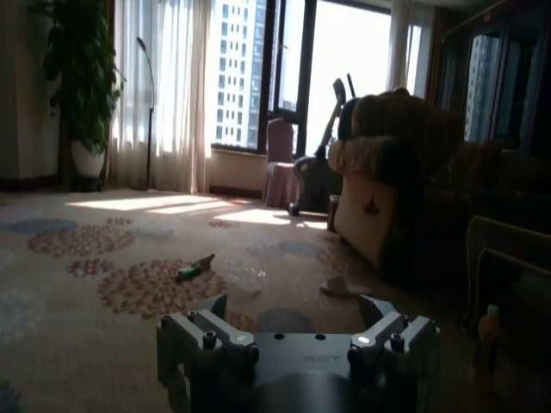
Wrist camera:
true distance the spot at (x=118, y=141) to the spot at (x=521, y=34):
16.0 feet
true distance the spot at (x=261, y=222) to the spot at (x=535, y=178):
6.7 feet
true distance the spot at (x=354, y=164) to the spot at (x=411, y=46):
10.4 feet
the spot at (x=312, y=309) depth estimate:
4.3 feet
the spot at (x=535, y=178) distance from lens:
5.6 feet
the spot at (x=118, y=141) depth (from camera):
12.1 feet
